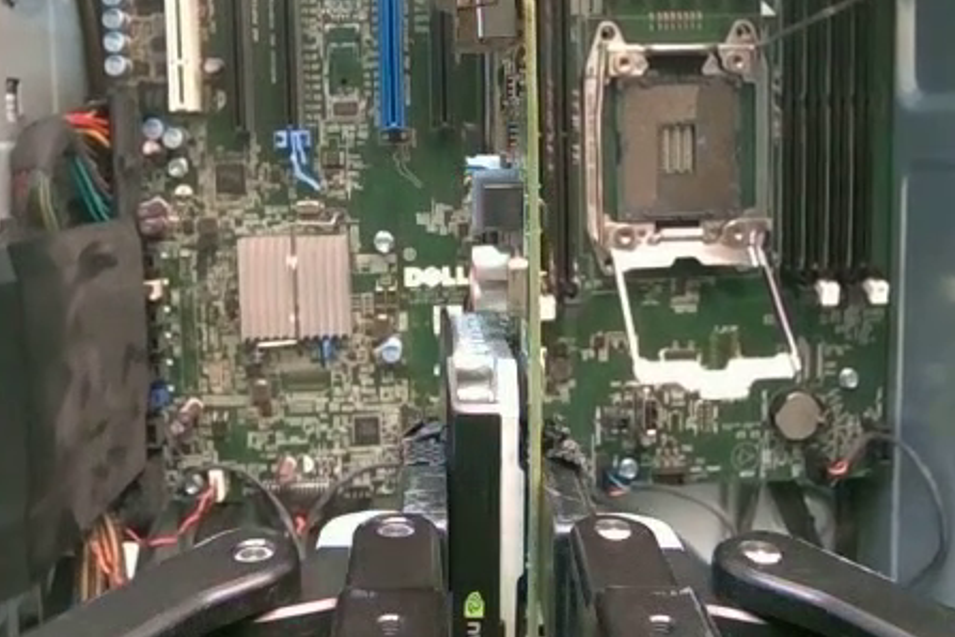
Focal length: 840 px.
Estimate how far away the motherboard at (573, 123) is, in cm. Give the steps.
True span ≈ 30.7 cm
Endpoints: (143, 159), (890, 97)
Span in the image = √((890 − 143)² + (159 − 97)²) = 750 px
Depth = focal length × true span ÷ span in the image = 840 × 30.7 ÷ 750 = 34.4 cm
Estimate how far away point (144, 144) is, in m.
0.336
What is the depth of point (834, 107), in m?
0.346
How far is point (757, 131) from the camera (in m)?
0.346
